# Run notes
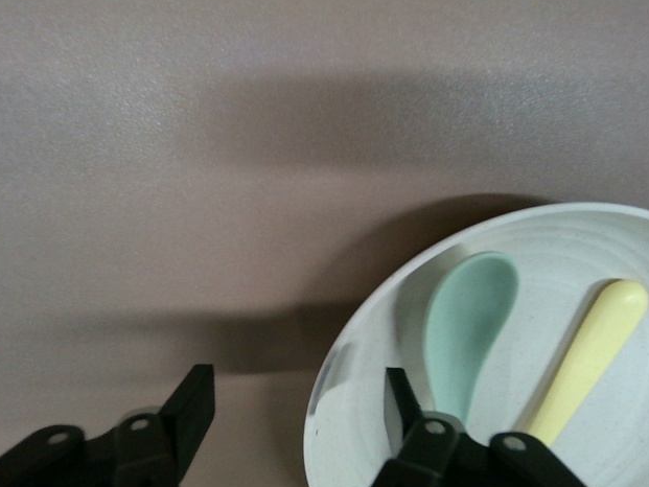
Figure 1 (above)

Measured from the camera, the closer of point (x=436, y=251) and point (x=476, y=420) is point (x=436, y=251).
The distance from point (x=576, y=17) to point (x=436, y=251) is 4in.
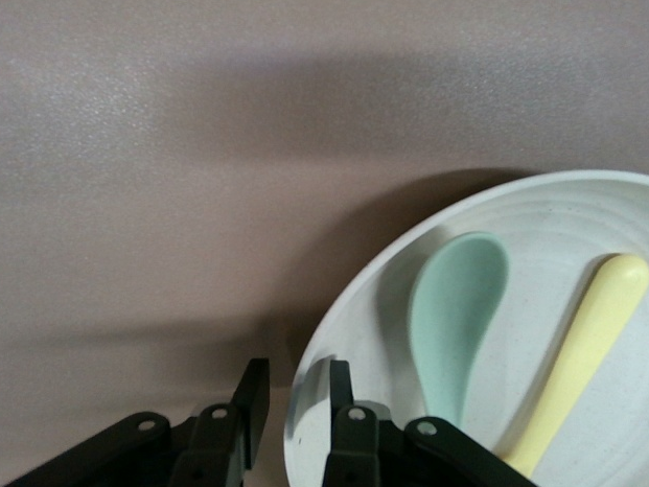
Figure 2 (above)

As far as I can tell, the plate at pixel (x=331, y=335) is 6in from the camera.
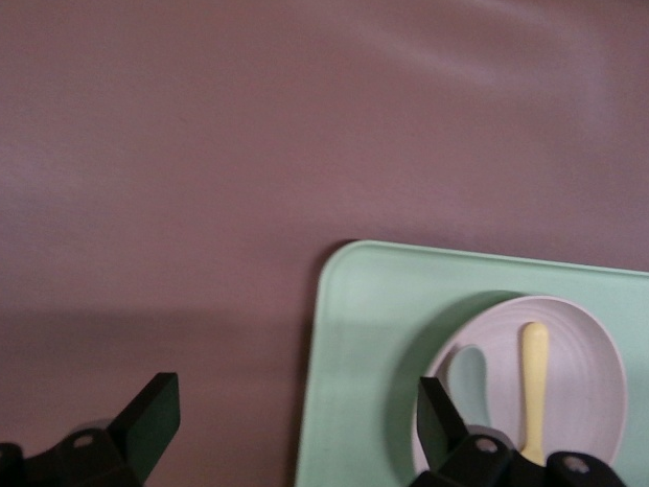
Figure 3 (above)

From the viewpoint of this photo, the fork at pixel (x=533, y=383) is 13in away.
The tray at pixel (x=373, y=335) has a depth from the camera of 12in.
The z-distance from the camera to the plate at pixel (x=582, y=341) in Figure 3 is 13in.
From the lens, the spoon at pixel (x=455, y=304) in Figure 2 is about 6in away.
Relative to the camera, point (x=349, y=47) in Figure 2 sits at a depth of 5in.
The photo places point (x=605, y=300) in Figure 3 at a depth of 14in.
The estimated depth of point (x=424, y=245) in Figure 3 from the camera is 12in.
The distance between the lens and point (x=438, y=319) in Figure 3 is 12in.
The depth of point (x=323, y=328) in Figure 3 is 11in.
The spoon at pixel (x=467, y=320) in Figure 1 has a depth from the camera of 7in.
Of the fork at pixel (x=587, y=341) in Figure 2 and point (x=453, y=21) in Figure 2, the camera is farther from the fork at pixel (x=587, y=341) in Figure 2.
